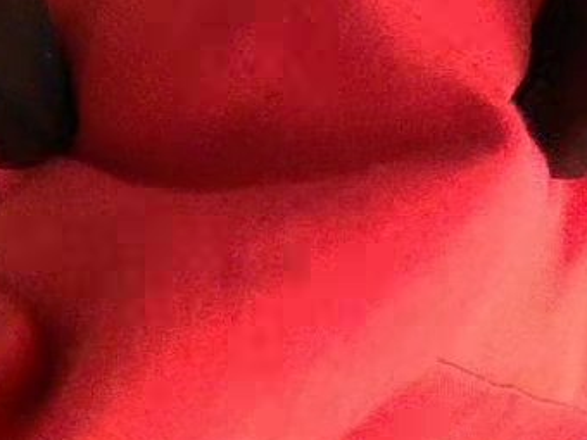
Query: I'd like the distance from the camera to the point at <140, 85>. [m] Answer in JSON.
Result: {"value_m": 0.083}
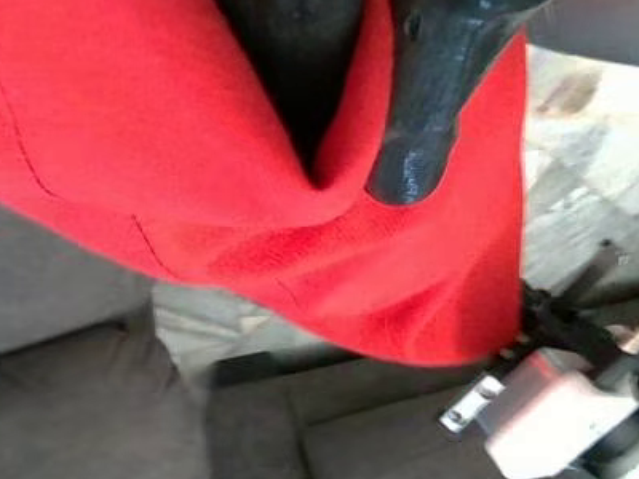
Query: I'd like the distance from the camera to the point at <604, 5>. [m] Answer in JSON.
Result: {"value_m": 0.308}
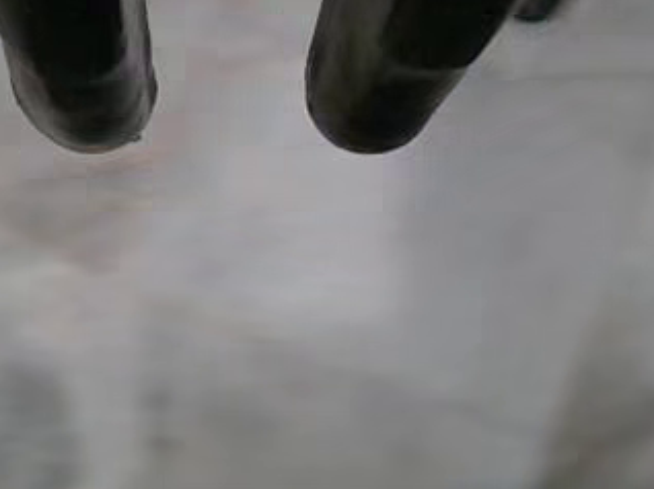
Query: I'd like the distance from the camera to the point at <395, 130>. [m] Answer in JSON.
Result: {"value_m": 0.094}
